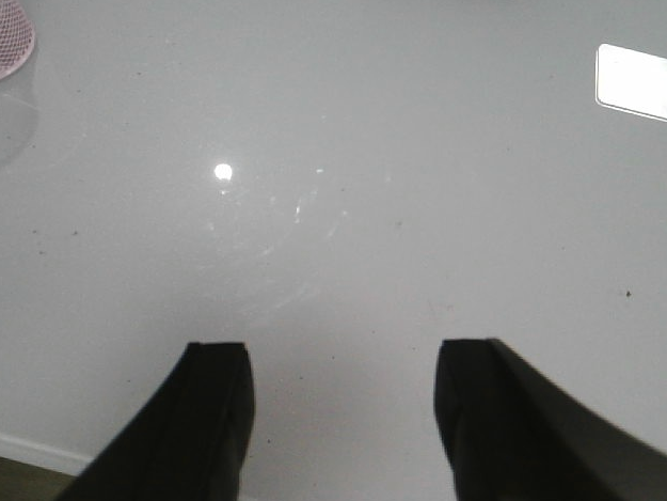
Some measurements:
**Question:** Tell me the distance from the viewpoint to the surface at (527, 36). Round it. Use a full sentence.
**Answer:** The camera sees the surface at (527, 36) at a depth of 43 cm.

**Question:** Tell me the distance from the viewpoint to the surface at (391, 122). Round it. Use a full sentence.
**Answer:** The camera sees the surface at (391, 122) at a depth of 38 cm.

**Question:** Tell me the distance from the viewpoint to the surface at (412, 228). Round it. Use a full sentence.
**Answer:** The camera sees the surface at (412, 228) at a depth of 34 cm.

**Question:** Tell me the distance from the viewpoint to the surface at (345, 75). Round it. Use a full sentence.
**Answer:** The camera sees the surface at (345, 75) at a depth of 39 cm.

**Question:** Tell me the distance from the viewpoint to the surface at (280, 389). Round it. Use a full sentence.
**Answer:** The camera sees the surface at (280, 389) at a depth of 29 cm.

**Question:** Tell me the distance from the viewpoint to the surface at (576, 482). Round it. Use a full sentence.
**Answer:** The camera sees the surface at (576, 482) at a depth of 7 cm.

